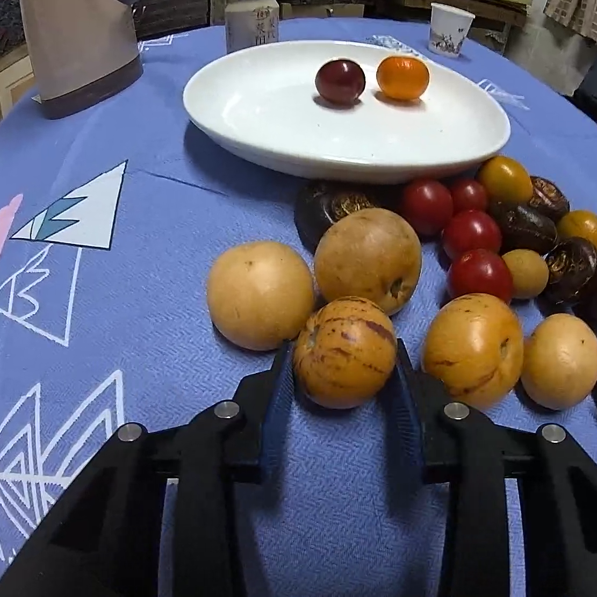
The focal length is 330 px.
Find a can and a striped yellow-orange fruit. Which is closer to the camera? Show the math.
Can: at (250, 13), depth ≈ 27.7 cm
Striped yellow-orange fruit: at (345, 348), depth ≈ 9.4 cm
Compare the depths: 9.4 < 27.7
Answer: striped yellow-orange fruit
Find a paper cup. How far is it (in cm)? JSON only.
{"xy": [450, 23], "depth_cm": 39.1}
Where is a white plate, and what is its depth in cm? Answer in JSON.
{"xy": [256, 100], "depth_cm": 25.0}
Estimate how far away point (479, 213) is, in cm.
15.8
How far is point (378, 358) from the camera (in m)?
0.096
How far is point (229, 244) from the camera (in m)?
0.163
